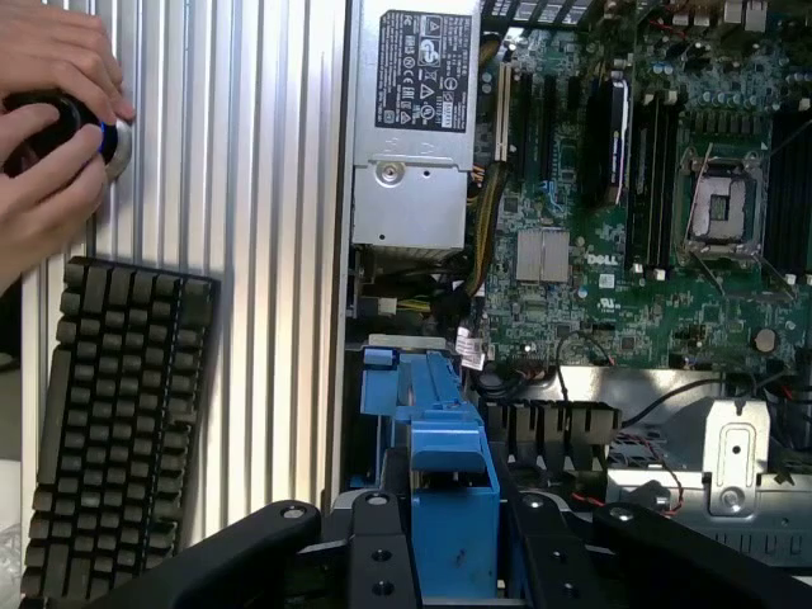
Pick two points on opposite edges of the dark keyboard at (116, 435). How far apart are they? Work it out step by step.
Real size ~ 11.9 cm
Endpoints: (45, 426), (192, 446)
Size in pixels = sqrt((192 - 45)**2 + (446 - 426)**2) = 148 px
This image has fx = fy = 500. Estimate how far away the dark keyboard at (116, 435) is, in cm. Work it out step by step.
Distance from the camera = focal length * real size / size in pixels = 500 * 11.9 / 148 = 40.2 cm
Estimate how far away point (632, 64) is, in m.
0.35
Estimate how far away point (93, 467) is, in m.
0.41
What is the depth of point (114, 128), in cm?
41.6
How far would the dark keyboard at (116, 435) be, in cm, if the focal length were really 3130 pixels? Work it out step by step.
Distance from the camera = focal length * real size / size in pixels = 3130 * 11.9 / 148 = 251.7 cm
